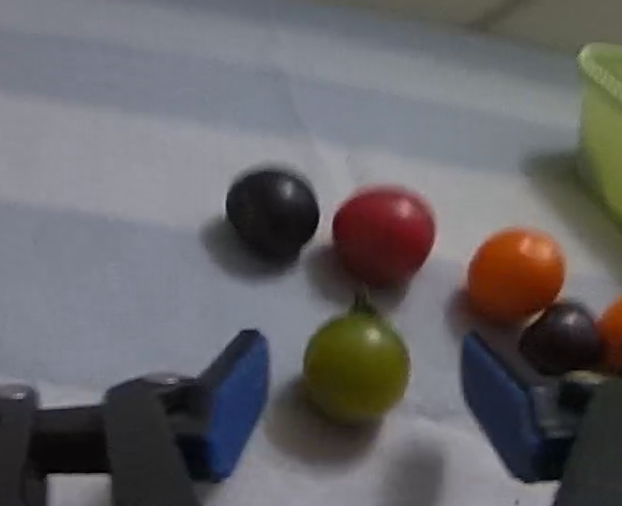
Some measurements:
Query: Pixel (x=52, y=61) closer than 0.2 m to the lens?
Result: No
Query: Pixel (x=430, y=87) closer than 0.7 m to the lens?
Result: Yes
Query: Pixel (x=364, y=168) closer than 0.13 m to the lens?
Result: No
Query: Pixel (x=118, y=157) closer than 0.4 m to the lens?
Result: Yes
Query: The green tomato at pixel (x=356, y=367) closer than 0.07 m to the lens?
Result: No
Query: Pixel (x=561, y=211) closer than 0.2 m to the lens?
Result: No
